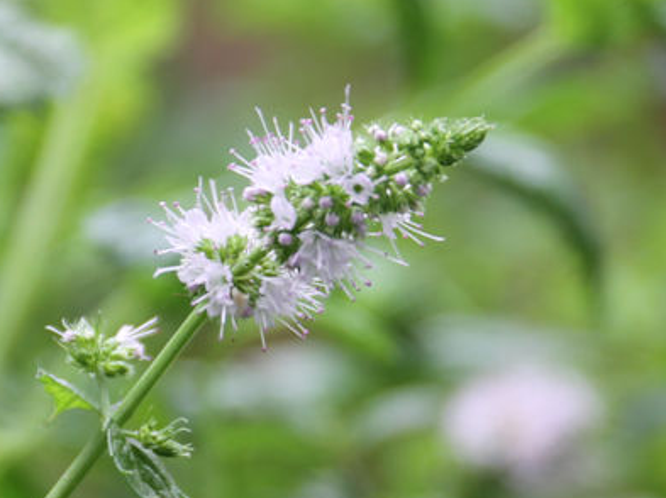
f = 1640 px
How wide does the pale purple flower at (519, 419) measure?
[A] 0.030 m
[B] 0.015 m
[C] 0.126 m
[D] 0.062 m
-> A
How far away does the pale purple flower at (519, 419) sit from the point where this was shot?
[A] 0.316 m
[B] 0.656 m
[C] 0.220 m
[D] 0.456 m
-> A
